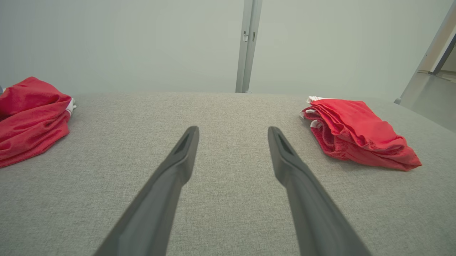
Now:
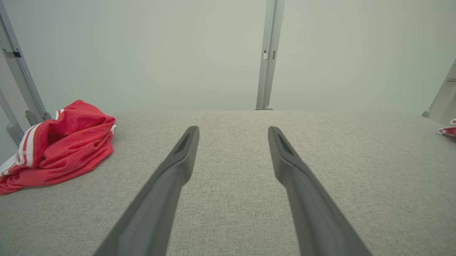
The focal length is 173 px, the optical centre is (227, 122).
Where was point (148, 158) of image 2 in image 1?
[107, 140]
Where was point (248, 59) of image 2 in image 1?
[227, 40]
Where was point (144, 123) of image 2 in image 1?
[108, 104]
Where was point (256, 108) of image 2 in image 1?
[235, 90]
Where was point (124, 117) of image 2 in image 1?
[87, 97]
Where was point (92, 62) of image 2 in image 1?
[54, 37]
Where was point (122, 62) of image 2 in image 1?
[88, 38]
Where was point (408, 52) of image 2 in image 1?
[384, 40]
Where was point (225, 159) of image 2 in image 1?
hidden
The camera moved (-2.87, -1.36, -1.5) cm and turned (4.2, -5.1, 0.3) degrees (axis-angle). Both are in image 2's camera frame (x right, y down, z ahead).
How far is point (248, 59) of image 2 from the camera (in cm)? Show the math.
Match in image 1: (227, 40)
Lens distortion: small
With the camera's turn undone = (227, 40) rotated by (-4.2, 5.1, -0.3) degrees = (242, 55)
Shift in x = 242 − 248 = -6 px, too small to triangulate
Depth by eye ≈ 74.4 cm
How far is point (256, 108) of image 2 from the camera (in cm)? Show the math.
Match in image 1: (235, 90)
Lens distortion: small
With the camera's turn undone = (235, 90) rotated by (-4.2, 5.1, -0.3) degrees = (250, 103)
Shift in x = 250 − 256 = -6 px, too small to triangulate
Depth by eye ≈ 85.7 cm
